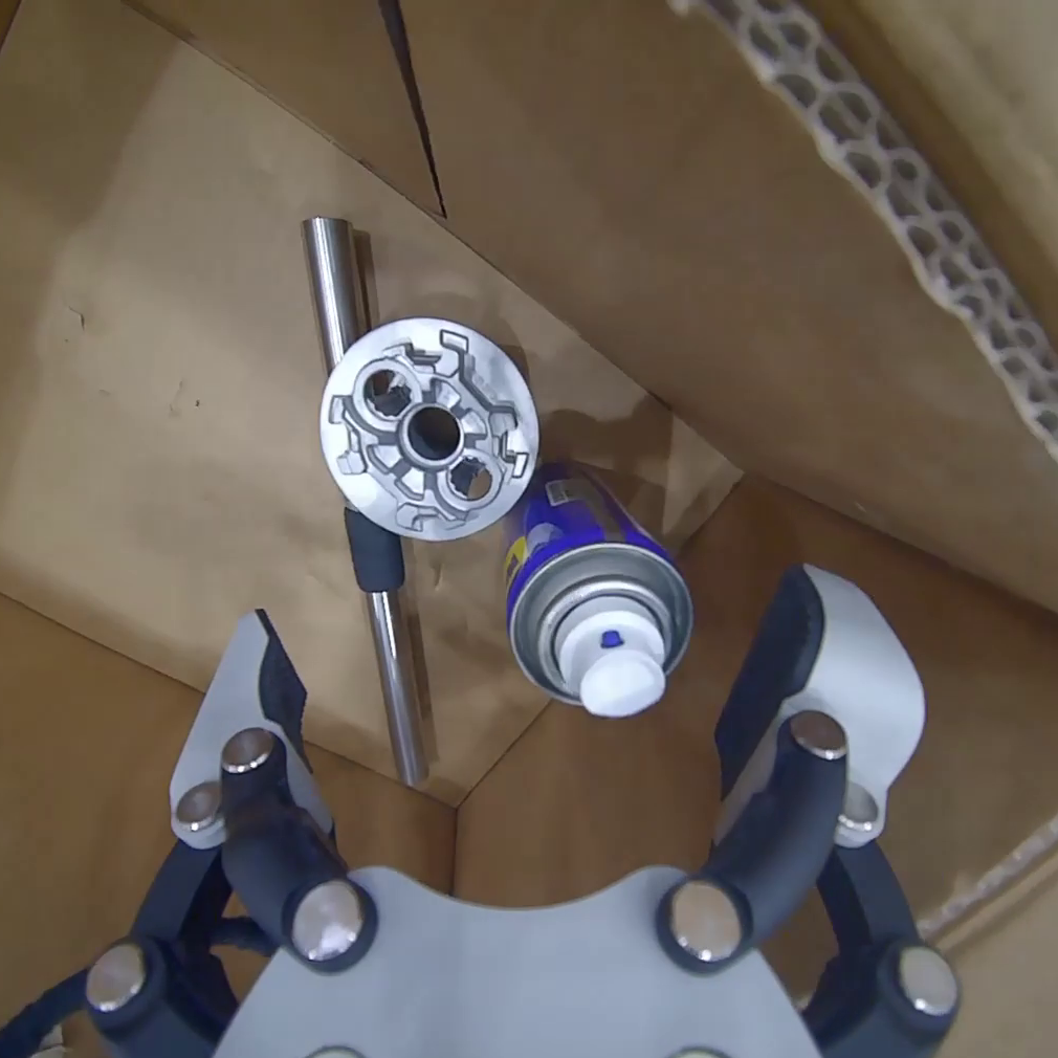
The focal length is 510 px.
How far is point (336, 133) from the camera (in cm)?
14.4
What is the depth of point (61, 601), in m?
0.210
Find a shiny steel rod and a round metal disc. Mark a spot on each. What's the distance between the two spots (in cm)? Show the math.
Shiny steel rod: pixel (330, 247), depth ≈ 15.8 cm
Round metal disc: pixel (427, 420), depth ≈ 15.1 cm
Difference across the image ≈ 6.9 cm
Depth difference = 15.8 - 15.1 = 0.7 cm
Total distance = √(difference across the image² + depth difference²) = √(6.9² + 0.7²) = 6.9 cm
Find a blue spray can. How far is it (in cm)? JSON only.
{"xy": [595, 554], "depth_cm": 11.8}
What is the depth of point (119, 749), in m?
0.195
